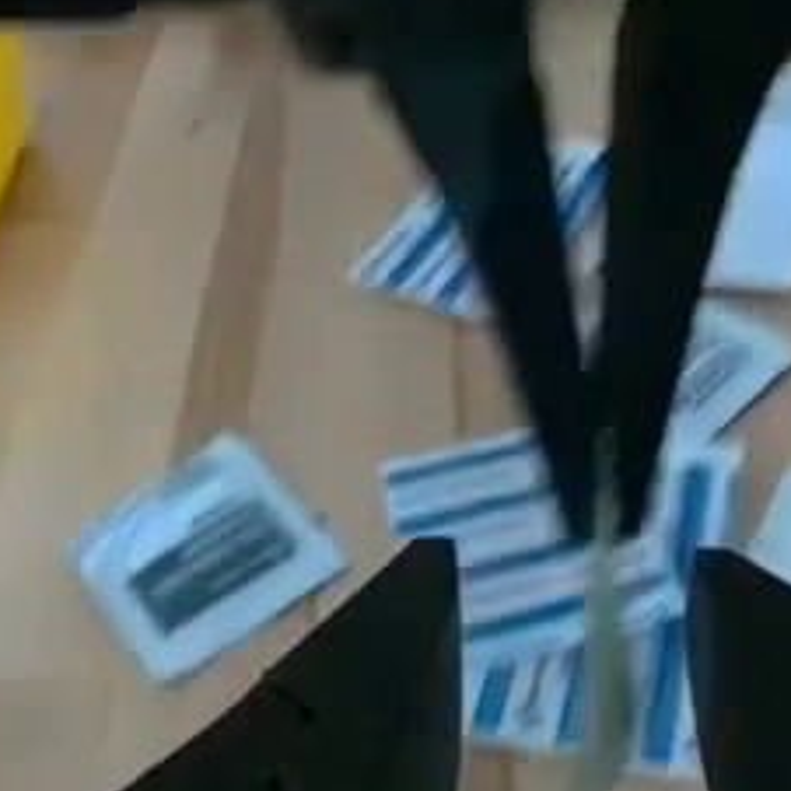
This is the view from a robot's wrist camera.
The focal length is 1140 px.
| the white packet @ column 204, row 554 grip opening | 2.0 inches |
